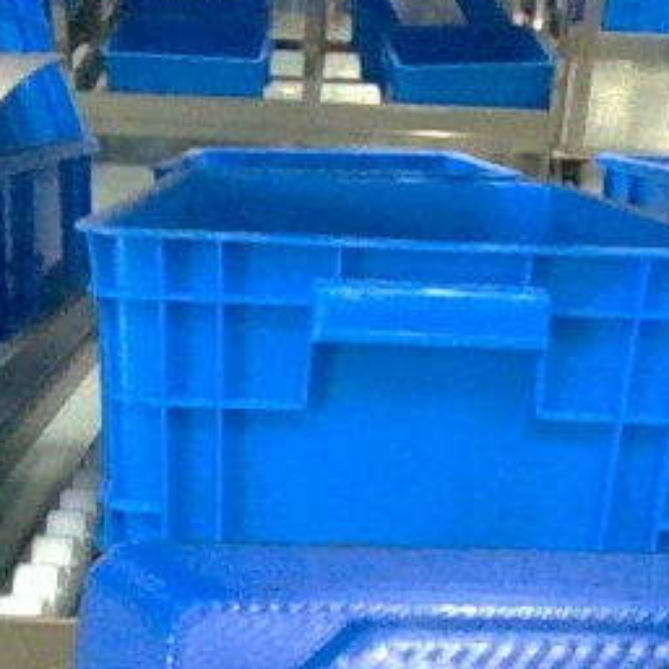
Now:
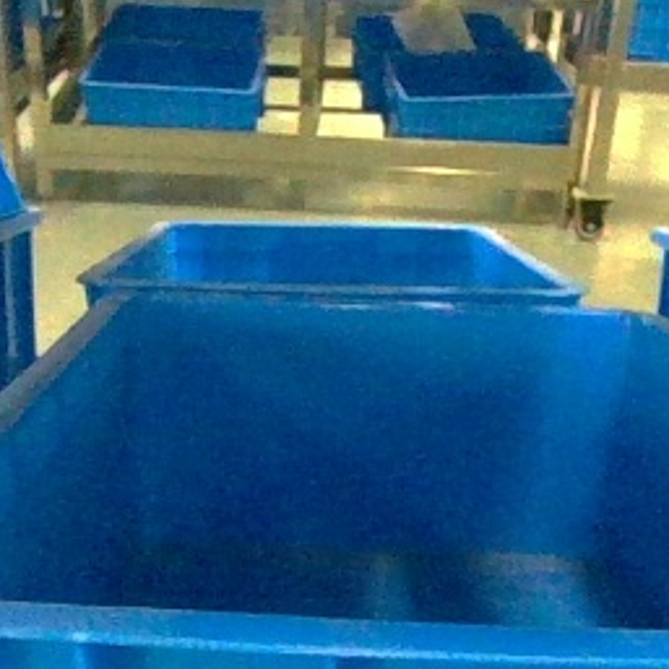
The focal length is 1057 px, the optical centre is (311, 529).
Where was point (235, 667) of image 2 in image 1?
[292, 259]
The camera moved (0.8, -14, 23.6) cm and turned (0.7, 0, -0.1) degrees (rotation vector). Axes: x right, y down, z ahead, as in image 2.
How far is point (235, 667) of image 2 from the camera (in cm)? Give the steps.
Same point in image 1: (292, 259)
Lens distortion: small
Without the rotation = (292, 259) rotated by (-0.7, 0, 0.1) degrees = (293, 273)
Shift in y = 273 − 667 = -394 px
Pixels from centre = 273 − 529 = -256 px
Depth = (focal length × move down − pixels from centre × move ahead) / shift = (1057 × (-14) − (-256) × 23.6) / (-394) = (-14798 − (-6041.6)) / (-394) = -8756.4 / (-394) = 22.2 cm
